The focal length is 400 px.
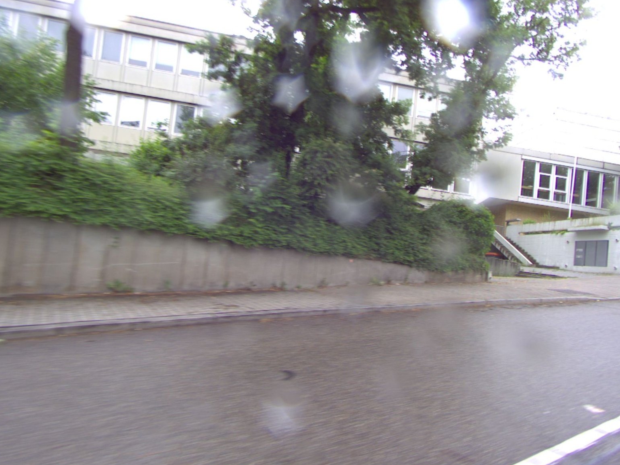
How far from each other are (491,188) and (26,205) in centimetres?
3282

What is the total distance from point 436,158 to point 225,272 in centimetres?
950

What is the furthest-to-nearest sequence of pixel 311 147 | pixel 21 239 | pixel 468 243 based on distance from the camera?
1. pixel 468 243
2. pixel 311 147
3. pixel 21 239

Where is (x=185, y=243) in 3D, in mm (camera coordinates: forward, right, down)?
(8075, -2587, 216)

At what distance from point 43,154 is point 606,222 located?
28190mm

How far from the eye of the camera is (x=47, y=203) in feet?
22.0

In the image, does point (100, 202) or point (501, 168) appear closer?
point (100, 202)

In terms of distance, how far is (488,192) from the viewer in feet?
107

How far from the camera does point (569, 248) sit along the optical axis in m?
26.1

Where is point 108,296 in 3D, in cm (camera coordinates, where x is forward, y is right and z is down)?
(708, -372, 114)

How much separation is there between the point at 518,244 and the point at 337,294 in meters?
26.7

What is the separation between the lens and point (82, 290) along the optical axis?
22.9 feet

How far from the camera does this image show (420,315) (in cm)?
754

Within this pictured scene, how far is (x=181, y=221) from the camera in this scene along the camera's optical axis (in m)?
8.03

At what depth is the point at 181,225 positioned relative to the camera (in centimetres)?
802

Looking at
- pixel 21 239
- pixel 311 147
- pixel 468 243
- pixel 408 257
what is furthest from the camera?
pixel 468 243

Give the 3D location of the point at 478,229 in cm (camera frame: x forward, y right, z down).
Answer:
(1470, 607, -10)

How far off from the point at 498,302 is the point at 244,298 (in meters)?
6.22

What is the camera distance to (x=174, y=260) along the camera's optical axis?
795 centimetres

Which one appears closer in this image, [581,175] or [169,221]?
[169,221]

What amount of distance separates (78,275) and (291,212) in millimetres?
4860

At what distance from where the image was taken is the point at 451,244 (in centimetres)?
1351

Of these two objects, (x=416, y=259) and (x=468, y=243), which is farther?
(x=468, y=243)
